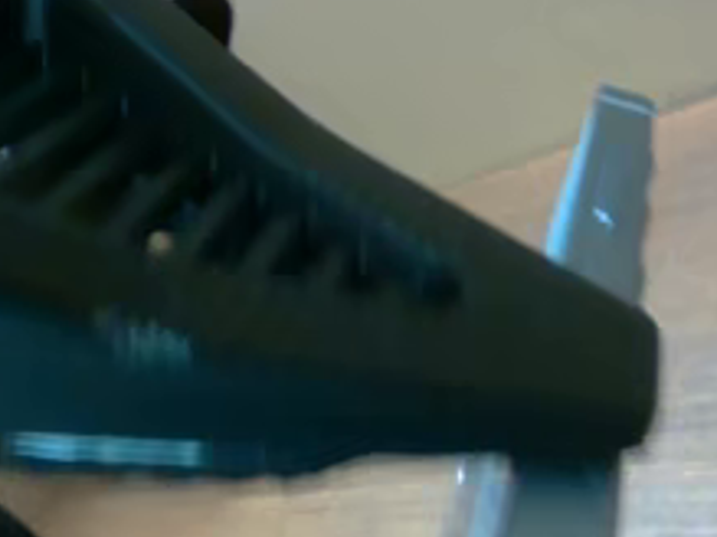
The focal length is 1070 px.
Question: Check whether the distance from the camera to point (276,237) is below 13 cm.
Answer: yes

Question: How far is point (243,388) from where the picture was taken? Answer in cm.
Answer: approx. 6.1 cm

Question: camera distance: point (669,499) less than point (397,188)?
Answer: no

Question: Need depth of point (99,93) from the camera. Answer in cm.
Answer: approx. 9.0 cm

